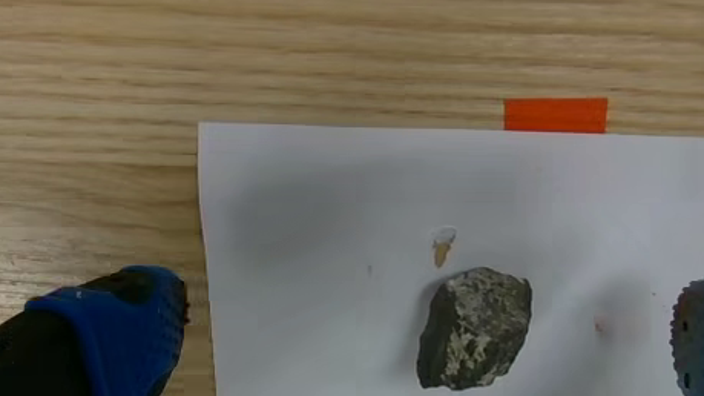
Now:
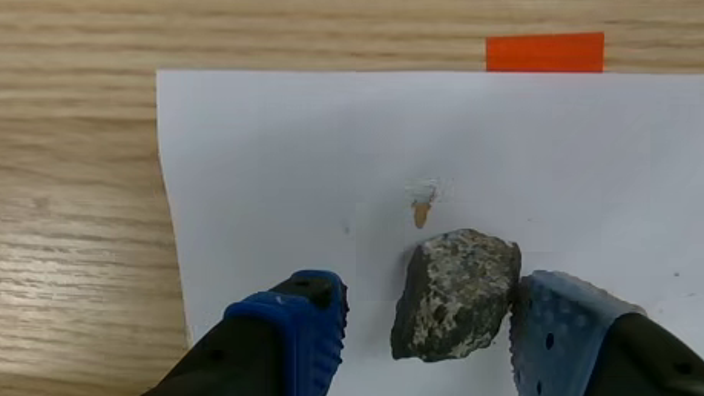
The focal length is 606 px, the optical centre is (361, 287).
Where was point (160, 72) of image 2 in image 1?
[202, 124]
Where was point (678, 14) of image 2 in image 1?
[669, 85]
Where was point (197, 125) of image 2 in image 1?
[235, 172]
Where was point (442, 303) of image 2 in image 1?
[473, 337]
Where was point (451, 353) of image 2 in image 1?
[479, 382]
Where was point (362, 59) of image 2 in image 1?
[393, 116]
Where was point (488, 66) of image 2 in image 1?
[506, 125]
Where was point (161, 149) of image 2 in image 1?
[201, 193]
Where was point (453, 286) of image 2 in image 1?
[480, 322]
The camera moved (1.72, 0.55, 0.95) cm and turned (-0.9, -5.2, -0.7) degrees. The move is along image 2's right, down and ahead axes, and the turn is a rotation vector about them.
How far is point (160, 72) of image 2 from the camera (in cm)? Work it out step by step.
Same point in image 1: (202, 124)
Lens distortion: small
Corrected for the turn = (202, 124) rotated by (0.9, 5.2, 0.7) degrees = (261, 115)
Parallax in x = 261 - 160 = 101 px
Pixels from centre = 261 - 361 = -100 px
Depth = (focal length * move right - pixels from centre * move ahead) / parallax = (606 * 1.72 - (-100) * 0.95) / 101 = (1042.32 - (-95)) / 101 = 1137.32 / 101 = 11.3 cm
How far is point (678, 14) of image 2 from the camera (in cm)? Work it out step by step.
Same point in image 1: (669, 85)
Lens distortion: small
Corrected for the turn = (669, 85) rotated by (0.9, 5.2, 0.7) degrees = (746, 68)
Parallax in x = 746 - 678 = 68 px
Pixels from centre = 746 - 361 = 385 px
Depth = (focal length * move right - pixels from centre * move ahead) / parallax = (606 * 1.72 - 385 * 0.95) / 68 = (1042.32 - 365.75) / 68 = 676.57 / 68 = 9.9 cm
